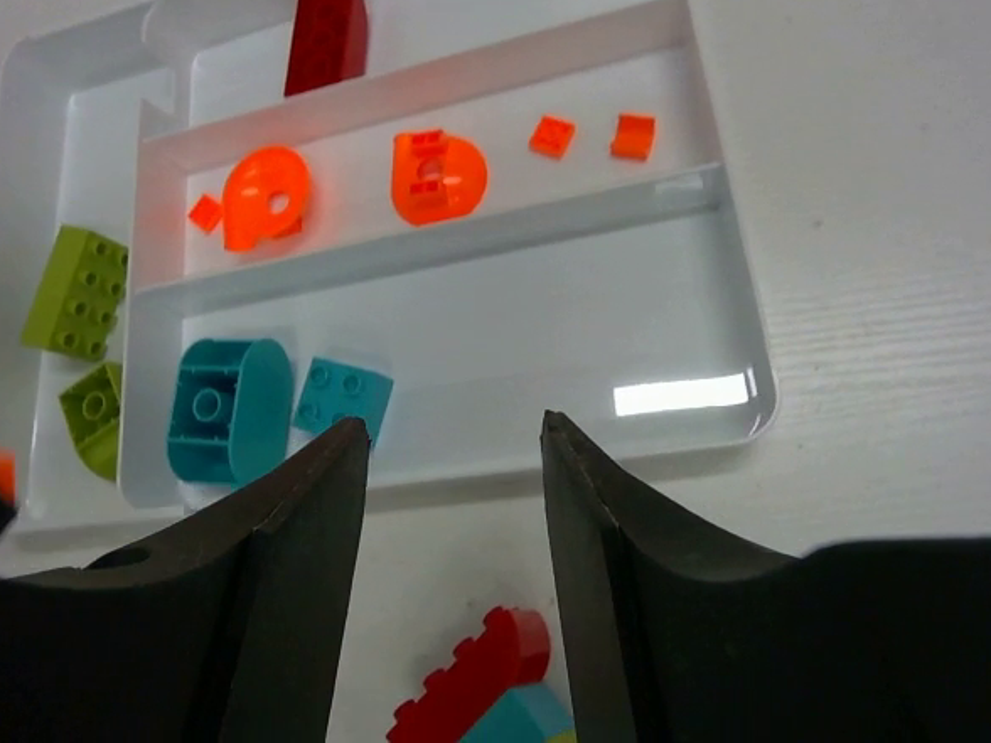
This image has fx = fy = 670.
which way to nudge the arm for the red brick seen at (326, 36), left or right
left
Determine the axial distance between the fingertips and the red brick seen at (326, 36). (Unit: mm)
242
